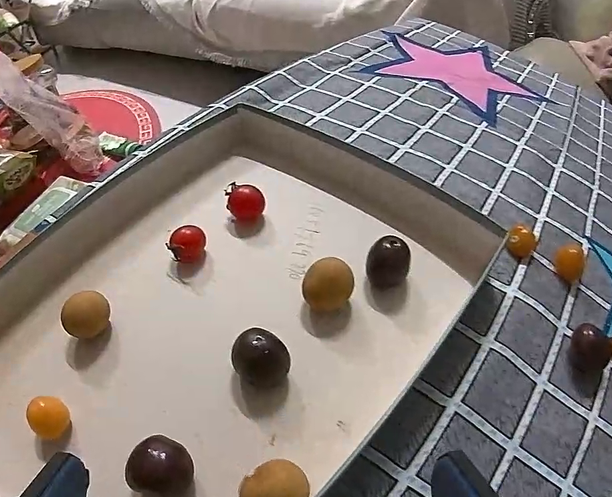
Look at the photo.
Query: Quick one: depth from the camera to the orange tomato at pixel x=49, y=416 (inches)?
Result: Maybe 5.9 inches.
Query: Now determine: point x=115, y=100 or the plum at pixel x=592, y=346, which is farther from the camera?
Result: The farther one is point x=115, y=100.
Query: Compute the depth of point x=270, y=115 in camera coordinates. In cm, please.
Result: Estimated at 28.3 centimetres.
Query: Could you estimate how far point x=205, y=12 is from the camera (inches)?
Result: I'd say 47.9 inches.
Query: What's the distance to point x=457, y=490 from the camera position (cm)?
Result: Roughly 8.4 centimetres.
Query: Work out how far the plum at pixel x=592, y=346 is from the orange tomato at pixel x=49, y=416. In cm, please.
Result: The distance is about 28.1 centimetres.
